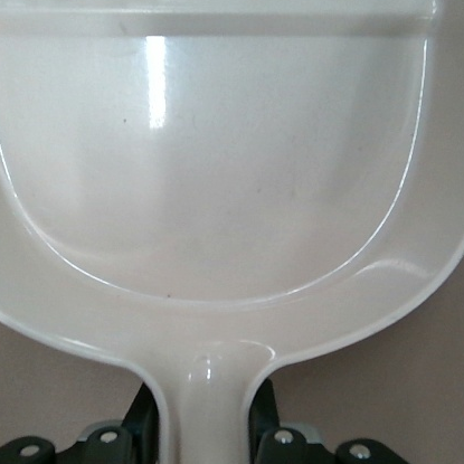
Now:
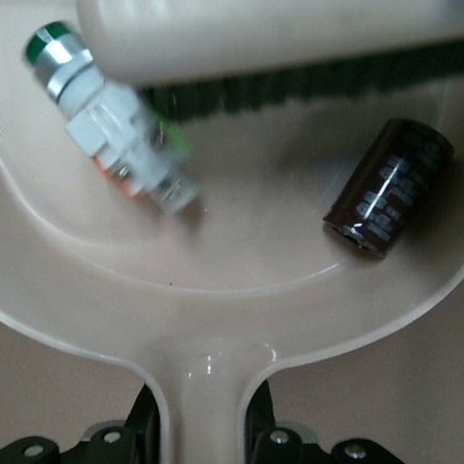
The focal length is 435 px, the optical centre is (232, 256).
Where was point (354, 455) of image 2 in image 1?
on the gripper
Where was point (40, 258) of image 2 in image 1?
[7, 232]
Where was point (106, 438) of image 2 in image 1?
on the gripper
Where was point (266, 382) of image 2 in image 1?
on the gripper
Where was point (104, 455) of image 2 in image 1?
on the gripper
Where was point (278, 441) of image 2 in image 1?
on the gripper
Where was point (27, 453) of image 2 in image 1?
on the gripper
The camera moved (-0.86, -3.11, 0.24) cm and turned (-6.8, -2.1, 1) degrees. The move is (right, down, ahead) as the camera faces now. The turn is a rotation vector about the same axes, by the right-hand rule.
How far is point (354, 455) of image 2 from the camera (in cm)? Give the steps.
Match in image 1: it moves with the camera, so can't triangulate
Depth: about 10.7 cm
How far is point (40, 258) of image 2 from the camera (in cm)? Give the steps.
Match in image 1: (7, 232)
Lens distortion: small
Without the rotation = (7, 232) rotated by (6.8, 2.1, -1) degrees = (23, 184)
Parallax in y = 184 - 258 = -74 px
Pixels from centre = 184 - 256 = -72 px
Depth = (focal length * move down - pixels from centre * move ahead) / parallax = (435 * (-3.11) - (-72) * 0.24) / (-74) = (-1352.85 - (-17.28)) / (-74) = -1335.57 / (-74) = 18.0 cm
